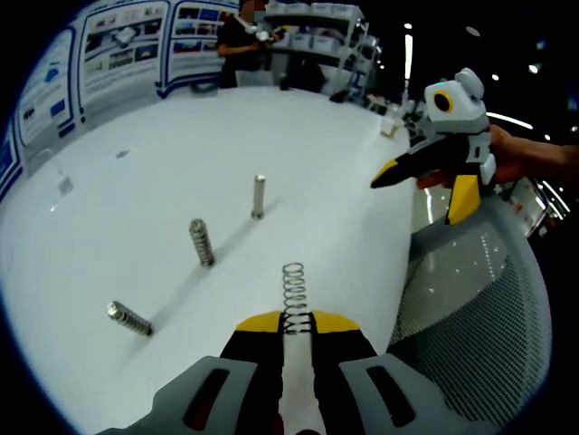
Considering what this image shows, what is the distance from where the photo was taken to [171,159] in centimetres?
30.9

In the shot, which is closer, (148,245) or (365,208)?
(148,245)

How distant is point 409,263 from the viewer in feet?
0.83

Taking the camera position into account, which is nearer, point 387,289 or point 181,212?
point 387,289

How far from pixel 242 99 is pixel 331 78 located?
5.410ft

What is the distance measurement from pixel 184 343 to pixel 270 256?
128 millimetres

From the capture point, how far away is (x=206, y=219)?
224mm

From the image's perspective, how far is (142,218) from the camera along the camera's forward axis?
0.661ft

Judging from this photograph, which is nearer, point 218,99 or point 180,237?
point 180,237

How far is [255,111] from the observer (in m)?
0.61

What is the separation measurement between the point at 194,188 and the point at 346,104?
1.43 metres

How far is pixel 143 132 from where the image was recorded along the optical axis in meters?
0.39

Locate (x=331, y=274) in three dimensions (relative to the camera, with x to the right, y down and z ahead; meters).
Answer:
(0.043, 0.058, 0.204)

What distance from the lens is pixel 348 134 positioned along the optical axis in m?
0.59

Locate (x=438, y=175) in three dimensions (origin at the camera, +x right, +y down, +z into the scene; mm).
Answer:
(194, -62, 196)

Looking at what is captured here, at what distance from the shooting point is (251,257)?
0.658 ft

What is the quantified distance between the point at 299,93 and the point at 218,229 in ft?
4.47

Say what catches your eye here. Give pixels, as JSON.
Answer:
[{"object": "spring", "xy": [293, 288]}]
